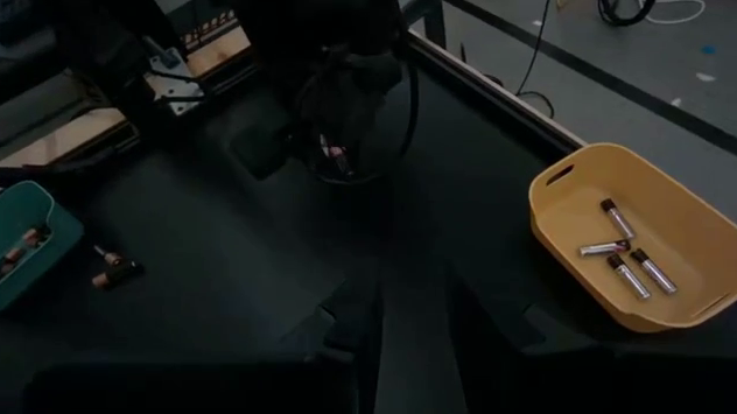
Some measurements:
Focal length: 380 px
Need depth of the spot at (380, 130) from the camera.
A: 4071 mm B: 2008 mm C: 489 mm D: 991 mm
C
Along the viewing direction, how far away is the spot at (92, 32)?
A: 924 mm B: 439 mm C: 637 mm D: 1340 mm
B
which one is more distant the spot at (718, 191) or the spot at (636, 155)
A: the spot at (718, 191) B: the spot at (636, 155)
A
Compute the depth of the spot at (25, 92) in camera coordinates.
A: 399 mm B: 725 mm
B
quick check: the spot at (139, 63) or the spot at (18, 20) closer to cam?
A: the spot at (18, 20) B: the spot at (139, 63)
B
